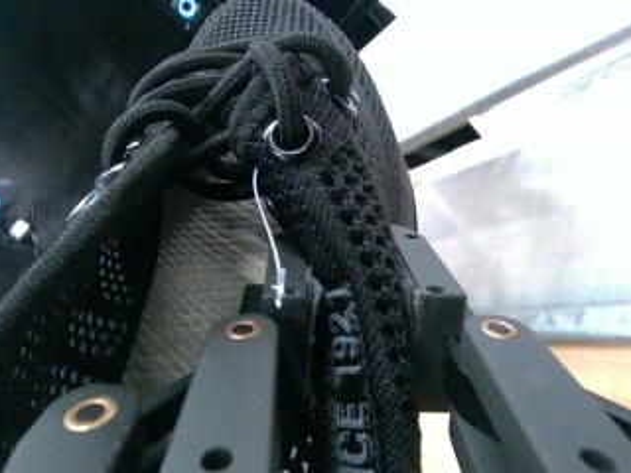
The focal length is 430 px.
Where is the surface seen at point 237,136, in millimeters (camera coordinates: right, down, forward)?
(-16, -20, 87)

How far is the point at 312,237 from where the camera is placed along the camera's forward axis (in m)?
0.09

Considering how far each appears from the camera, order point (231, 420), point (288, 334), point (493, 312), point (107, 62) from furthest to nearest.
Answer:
1. point (107, 62)
2. point (493, 312)
3. point (288, 334)
4. point (231, 420)

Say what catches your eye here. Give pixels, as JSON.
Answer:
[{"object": "knotted laces", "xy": [225, 97]}]

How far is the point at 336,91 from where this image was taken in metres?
0.09

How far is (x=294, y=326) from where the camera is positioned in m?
0.08

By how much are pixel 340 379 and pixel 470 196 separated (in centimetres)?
46.6

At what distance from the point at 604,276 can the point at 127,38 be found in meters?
1.53

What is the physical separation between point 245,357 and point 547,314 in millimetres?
322

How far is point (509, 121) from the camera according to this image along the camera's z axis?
538mm

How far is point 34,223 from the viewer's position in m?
1.18

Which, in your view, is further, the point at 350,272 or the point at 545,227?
the point at 545,227

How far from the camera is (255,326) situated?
0.08 metres

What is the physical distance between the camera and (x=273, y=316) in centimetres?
7.9

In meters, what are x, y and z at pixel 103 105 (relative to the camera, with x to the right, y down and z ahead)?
(-0.667, -0.412, 1.326)

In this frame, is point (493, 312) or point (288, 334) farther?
point (493, 312)

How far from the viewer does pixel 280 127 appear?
0.09m
